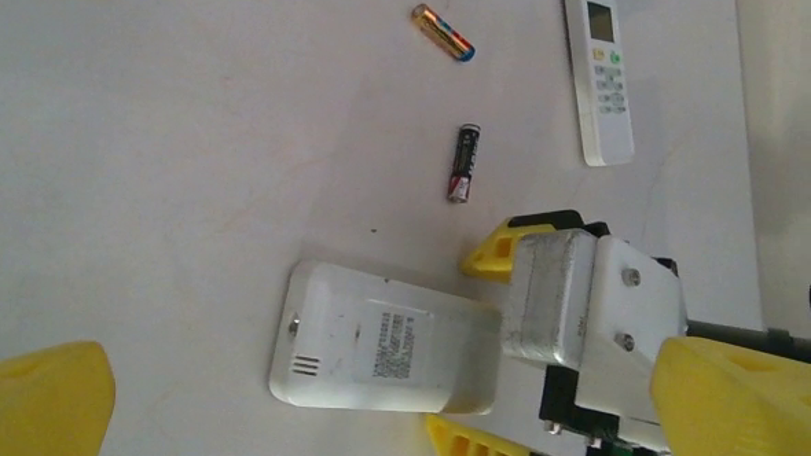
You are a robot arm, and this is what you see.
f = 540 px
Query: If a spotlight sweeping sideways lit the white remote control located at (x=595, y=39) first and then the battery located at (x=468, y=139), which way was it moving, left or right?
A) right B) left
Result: B) left
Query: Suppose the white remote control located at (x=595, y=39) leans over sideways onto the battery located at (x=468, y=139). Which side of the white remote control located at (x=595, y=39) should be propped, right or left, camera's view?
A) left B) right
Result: A) left
